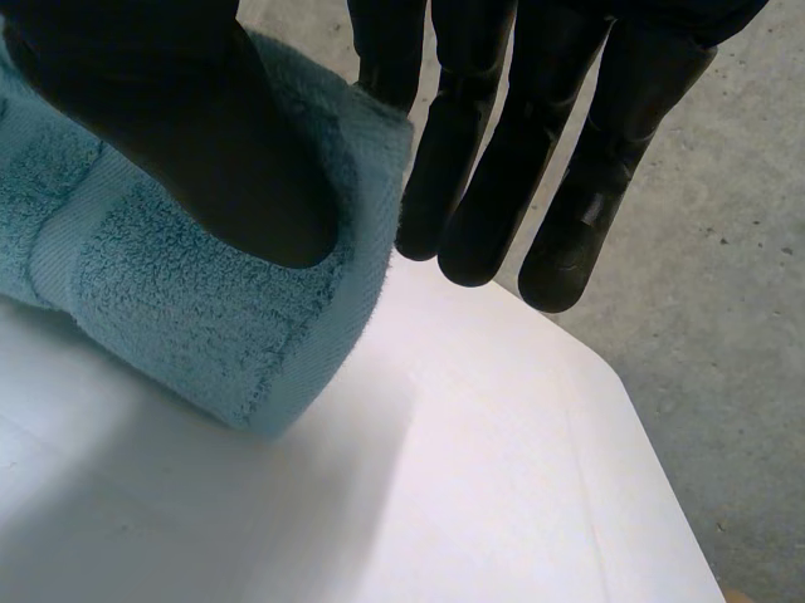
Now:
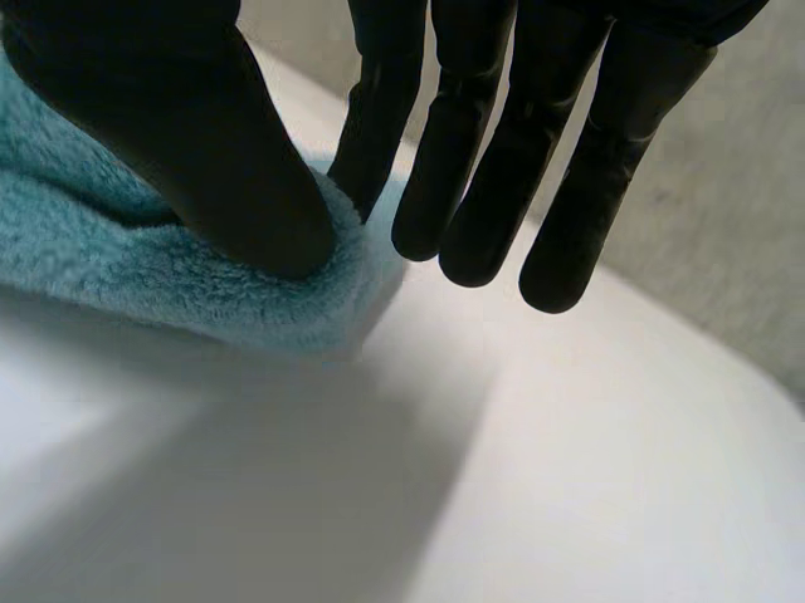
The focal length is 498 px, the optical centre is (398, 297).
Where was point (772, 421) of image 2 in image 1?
[597, 401]
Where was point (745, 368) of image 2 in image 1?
[584, 354]
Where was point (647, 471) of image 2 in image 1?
[471, 462]
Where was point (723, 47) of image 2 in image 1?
hidden
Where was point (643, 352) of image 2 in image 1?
[492, 349]
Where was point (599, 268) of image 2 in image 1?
hidden
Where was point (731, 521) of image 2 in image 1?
[537, 496]
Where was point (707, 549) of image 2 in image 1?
[511, 522]
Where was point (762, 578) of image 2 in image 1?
[552, 539]
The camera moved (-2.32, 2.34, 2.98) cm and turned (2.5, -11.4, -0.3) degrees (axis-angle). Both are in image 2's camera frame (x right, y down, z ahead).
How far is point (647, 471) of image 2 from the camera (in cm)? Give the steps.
Match in image 1: (471, 462)
Lens distortion: small
With the camera's turn undone = (471, 462) rotated by (-2.5, 11.4, 0.3) degrees = (578, 496)
Parallax in x = 578 - 647 = -69 px
Pixels from centre = 578 - 398 = 180 px
Depth = (focal length × move right - pixels from centre × move ahead) / parallax = (498 × (-2.32) - 180 × 2.98) / (-69) = (-1155.36 - 536.4) / (-69) = -1691.76 / (-69) = 24.5 cm
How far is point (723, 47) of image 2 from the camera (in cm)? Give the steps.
Match in image 1: hidden, so can't triangulate
Depth ≈ 50.9 cm
